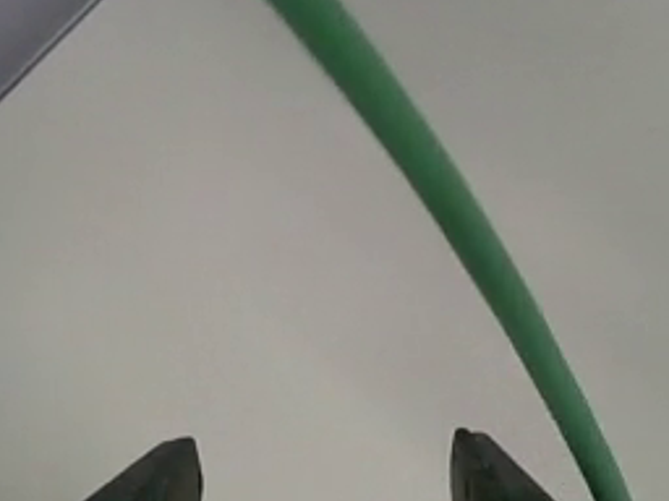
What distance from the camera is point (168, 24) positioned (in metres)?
0.66

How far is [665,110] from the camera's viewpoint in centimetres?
44.6

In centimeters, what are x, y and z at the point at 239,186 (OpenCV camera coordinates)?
(-5.0, -3.3, 54.6)

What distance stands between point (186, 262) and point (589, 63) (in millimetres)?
221

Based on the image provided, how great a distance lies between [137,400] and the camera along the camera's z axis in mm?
495

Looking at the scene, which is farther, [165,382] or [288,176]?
[288,176]

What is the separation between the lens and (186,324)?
50.8 cm

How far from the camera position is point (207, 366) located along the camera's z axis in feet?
1.60

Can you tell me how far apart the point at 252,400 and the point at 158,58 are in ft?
0.88

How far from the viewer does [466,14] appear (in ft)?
1.77

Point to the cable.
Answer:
(356, 82)

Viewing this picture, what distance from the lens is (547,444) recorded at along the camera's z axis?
38.3 centimetres

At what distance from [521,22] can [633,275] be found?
166 millimetres

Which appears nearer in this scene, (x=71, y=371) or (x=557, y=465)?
(x=557, y=465)

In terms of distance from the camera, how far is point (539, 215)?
446 millimetres

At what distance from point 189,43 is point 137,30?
0.05 meters

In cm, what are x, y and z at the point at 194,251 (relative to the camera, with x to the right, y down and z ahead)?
(-7.1, 0.1, 53.4)

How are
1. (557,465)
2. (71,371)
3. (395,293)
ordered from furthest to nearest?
(71,371)
(395,293)
(557,465)
